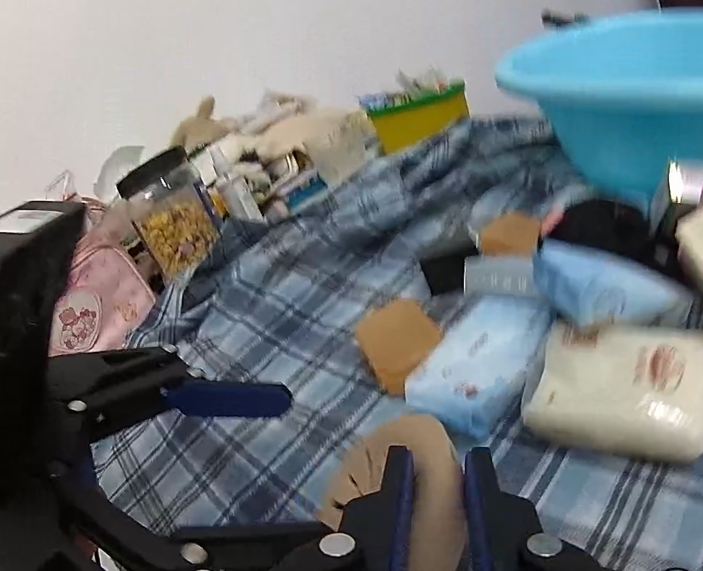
Prompt: Depth to the point at (149, 197), please.
Response: Approximately 46.6cm

Prompt: How far from the camera would you say the point at (199, 58) is?
Response: Approximately 71.1cm

Prompt: how far away is the point at (583, 515) from the camera in this shot
Response: Approximately 12.8cm

Prompt: Judging from the image, how far is the point at (199, 58) from the point at (212, 491)?
Response: Approximately 75.2cm

